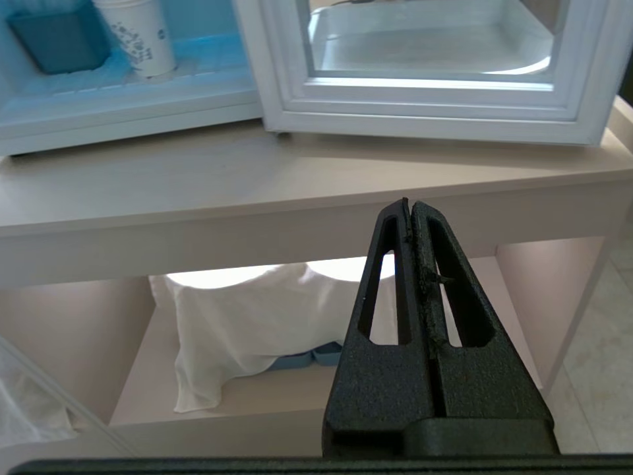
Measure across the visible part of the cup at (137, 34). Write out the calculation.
True size ~ 6.0 cm
Edges: (117, 40), (166, 26)
Size in the image = sqrt((166 - 117)**2 + (40 - 26)**2) = 51 px
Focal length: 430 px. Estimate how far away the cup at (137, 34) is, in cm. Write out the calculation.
Distance = focal length * true size / size in the image = 430 * 6.0 / 51 = 50.6 cm
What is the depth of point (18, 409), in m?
0.758
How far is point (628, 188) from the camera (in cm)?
46.3
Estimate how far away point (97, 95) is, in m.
0.526
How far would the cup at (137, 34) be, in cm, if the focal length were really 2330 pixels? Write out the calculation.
Distance = focal length * true size / size in the image = 2330 * 6.0 / 51 = 274.1 cm
